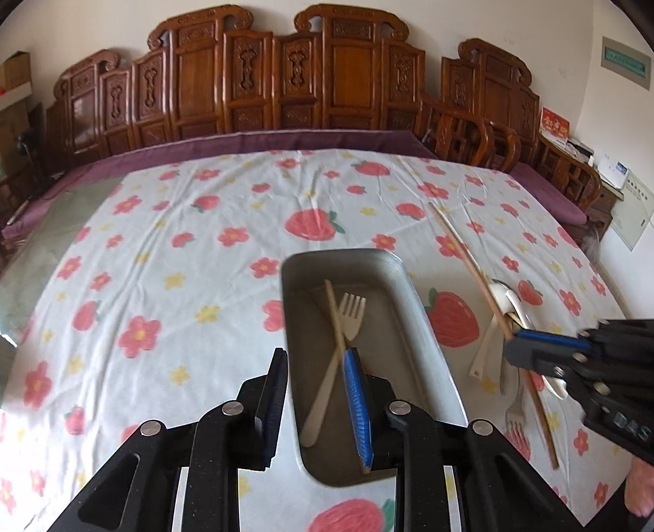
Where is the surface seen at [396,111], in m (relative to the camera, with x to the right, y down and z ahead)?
(0.329, -0.731, 1.122)

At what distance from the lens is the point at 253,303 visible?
0.29m

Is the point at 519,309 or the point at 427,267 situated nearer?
the point at 519,309

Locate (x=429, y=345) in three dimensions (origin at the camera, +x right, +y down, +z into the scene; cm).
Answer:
(8.7, 6.5, 21.4)

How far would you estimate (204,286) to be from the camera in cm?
30.2

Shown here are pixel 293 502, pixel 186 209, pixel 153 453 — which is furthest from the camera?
pixel 186 209

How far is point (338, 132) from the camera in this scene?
108.7 centimetres

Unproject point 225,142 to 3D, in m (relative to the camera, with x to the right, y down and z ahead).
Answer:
(-0.398, -0.502, 0.975)

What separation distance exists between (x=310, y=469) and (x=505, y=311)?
0.899 feet

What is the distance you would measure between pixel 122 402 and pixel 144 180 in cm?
51.7

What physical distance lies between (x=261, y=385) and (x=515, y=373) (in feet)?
0.94

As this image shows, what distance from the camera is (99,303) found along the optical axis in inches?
10.51

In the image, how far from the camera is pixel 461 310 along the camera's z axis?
29.9 cm

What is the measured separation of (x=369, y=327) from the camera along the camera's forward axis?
274 mm

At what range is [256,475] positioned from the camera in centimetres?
16.4

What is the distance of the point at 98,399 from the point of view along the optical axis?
0.18 metres

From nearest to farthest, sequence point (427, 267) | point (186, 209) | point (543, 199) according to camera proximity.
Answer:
point (427, 267) < point (186, 209) < point (543, 199)

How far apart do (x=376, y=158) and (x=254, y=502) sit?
66.0cm

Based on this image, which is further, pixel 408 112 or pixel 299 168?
pixel 408 112

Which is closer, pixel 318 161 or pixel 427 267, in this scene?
pixel 427 267

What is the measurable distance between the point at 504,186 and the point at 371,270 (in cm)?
57.6

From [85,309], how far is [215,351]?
0.707 ft

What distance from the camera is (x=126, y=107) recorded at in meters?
0.92
